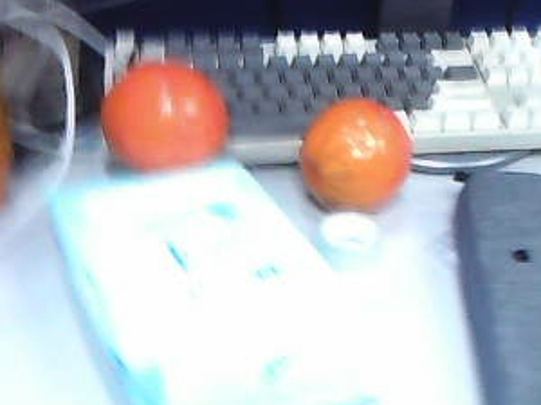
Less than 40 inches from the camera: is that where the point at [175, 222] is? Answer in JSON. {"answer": true}
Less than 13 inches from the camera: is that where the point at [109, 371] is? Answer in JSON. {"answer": false}
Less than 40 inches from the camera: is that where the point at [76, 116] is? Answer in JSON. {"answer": true}
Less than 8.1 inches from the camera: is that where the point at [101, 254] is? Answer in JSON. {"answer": false}
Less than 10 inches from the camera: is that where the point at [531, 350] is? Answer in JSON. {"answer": false}
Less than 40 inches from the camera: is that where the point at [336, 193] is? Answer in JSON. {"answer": true}
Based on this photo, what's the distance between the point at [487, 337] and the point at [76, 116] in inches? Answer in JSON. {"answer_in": 13.6}
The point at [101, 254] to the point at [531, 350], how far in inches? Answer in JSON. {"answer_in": 9.5}
